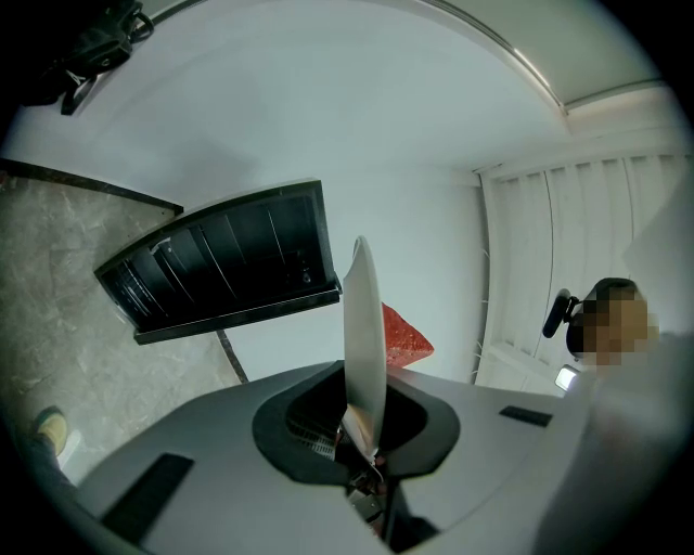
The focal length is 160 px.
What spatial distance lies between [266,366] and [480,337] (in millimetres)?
2362

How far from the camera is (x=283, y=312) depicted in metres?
0.538

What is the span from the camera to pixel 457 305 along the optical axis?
144.0cm

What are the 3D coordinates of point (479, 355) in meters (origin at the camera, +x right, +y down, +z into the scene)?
(1.706, 1.039, 1.713)

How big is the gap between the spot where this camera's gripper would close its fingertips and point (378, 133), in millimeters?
987

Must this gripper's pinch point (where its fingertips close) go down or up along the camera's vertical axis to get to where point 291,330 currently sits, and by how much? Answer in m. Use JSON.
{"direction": "down", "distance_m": 0.359}

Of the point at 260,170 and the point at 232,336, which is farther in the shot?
the point at 232,336

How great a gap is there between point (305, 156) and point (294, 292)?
2.523 feet

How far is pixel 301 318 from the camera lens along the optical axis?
3.886 feet

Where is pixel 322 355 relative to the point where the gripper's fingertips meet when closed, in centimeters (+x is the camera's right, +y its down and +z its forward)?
(-24.3, 59.8, 116.1)

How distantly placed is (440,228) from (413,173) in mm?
502

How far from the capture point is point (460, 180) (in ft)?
3.966

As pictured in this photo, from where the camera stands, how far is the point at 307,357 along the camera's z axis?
125.1 cm

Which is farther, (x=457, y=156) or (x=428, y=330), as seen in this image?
(x=428, y=330)

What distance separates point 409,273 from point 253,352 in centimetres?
144.1

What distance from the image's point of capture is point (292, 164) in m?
0.827

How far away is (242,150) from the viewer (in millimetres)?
561

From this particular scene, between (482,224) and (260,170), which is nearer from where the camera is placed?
(260,170)

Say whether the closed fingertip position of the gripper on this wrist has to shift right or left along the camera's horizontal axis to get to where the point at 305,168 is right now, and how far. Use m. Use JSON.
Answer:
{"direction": "left", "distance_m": 0.299}

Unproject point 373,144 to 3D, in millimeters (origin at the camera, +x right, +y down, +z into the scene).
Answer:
(129, -754, 778)

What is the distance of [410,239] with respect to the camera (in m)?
1.226

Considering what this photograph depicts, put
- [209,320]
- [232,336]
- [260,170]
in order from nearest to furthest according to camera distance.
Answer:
[209,320], [260,170], [232,336]

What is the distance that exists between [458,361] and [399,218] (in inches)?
69.78

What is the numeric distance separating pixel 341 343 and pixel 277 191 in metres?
1.194

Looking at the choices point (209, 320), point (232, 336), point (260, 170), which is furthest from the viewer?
point (232, 336)

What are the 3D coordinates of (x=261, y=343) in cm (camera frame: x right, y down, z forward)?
(-71.3, 53.3, 116.4)

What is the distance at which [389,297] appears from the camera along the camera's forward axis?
4.181 ft
